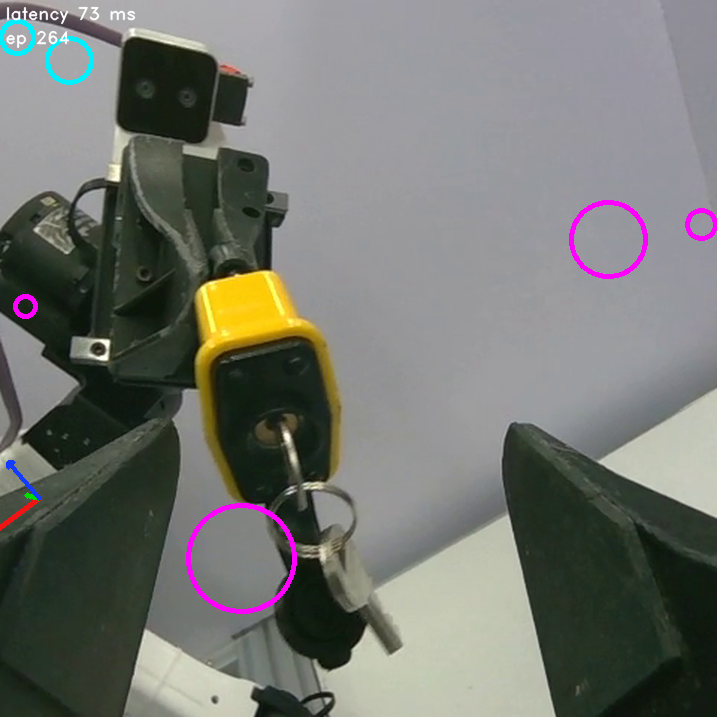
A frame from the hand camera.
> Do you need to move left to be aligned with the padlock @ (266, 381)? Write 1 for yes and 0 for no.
1
